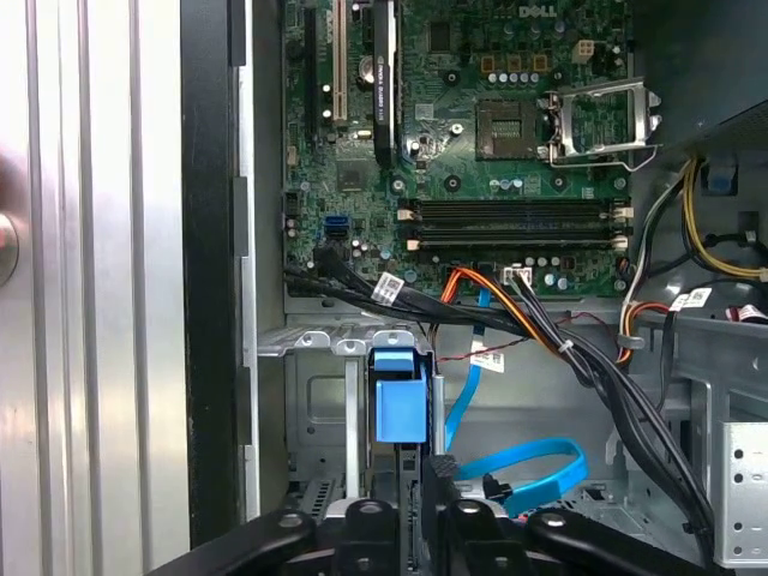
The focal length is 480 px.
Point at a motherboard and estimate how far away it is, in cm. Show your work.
Location: (449, 143)
Edges: (286, 148), (622, 148)
Size in the image = 622 − 286 = 336 px
Physical size ≈ 22.8 cm
Distance = focal length × physical size ÷ size in the image = 480 × 22.8 ÷ 336 = 32.6 cm
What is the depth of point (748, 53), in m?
0.232
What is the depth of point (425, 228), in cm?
32.7
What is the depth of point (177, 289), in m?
0.363
